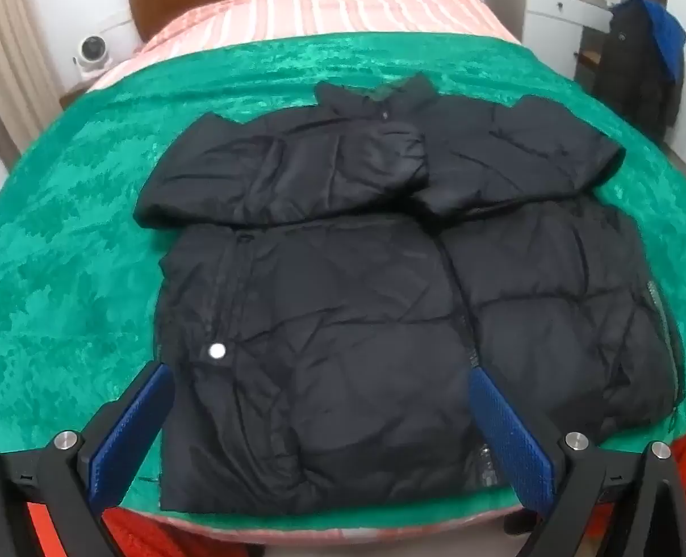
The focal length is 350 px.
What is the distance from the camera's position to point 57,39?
48.54 inches

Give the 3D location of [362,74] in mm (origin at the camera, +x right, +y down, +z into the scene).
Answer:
(47, -416, 633)

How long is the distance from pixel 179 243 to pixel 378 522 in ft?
0.94

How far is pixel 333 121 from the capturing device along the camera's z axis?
464mm

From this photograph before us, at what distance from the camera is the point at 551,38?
1243 millimetres

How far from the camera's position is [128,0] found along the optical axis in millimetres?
1211

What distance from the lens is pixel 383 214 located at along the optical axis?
0.999 feet

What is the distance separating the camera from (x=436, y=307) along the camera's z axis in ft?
0.78

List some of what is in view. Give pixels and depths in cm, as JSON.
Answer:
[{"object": "black puffer jacket", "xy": [379, 298], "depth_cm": 24.7}, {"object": "green blanket", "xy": [38, 259], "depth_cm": 33.8}]

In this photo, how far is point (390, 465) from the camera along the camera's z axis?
186 mm

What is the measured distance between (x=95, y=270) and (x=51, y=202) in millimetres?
248

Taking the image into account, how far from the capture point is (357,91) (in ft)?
1.79

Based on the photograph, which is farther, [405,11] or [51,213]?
[405,11]

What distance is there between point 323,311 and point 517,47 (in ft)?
3.62

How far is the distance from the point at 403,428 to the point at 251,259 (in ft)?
0.57

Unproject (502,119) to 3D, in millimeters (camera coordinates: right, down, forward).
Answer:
(240, -229, 440)

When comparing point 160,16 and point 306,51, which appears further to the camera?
point 160,16

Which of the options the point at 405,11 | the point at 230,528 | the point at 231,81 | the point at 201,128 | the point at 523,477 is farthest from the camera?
the point at 405,11
